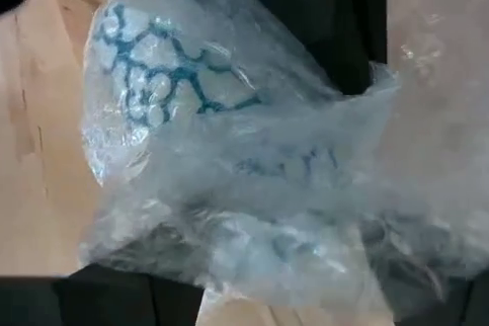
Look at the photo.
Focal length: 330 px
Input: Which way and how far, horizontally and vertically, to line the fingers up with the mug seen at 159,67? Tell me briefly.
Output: About 3.5 cm left and 4.7 cm up.
